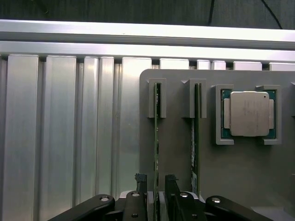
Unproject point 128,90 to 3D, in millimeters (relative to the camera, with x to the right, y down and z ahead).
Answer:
(-19, -23, 189)

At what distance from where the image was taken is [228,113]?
0.172 metres

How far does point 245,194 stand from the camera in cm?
18.3

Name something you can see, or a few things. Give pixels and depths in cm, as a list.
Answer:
- grey holder [177, 147]: 18.1 cm
- ram [156, 133]: 16.6 cm
- ribbed aluminium table [60, 137]: 18.7 cm
- processor [249, 114]: 17.1 cm

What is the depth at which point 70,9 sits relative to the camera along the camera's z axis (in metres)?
1.025

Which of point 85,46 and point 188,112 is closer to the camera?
point 188,112

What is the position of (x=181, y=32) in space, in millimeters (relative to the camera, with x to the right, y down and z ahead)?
(37, -86, 194)

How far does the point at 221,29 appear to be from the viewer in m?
0.196

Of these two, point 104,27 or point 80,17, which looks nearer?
point 104,27

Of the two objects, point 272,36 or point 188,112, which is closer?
point 188,112

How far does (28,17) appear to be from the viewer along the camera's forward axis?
3.330ft

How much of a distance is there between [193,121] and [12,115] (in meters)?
0.184

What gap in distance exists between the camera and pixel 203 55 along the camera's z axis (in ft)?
0.637

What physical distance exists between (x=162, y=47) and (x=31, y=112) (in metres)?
0.153

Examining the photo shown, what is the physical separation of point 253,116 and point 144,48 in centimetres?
12.8

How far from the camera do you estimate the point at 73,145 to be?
18.7cm

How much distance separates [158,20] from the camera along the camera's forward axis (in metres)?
1.044

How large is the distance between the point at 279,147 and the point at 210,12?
3.490 feet
